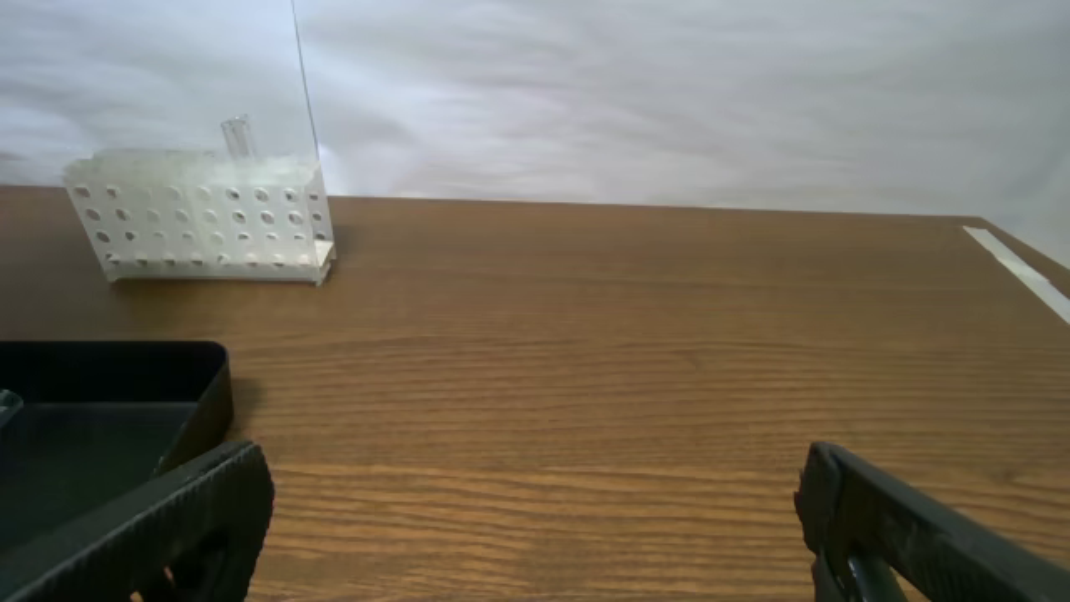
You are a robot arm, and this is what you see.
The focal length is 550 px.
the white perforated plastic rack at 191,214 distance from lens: 43.2 centimetres.
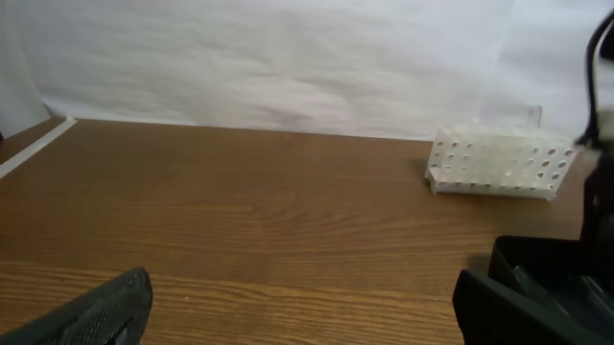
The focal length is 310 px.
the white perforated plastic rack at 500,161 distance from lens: 43.8 centimetres.
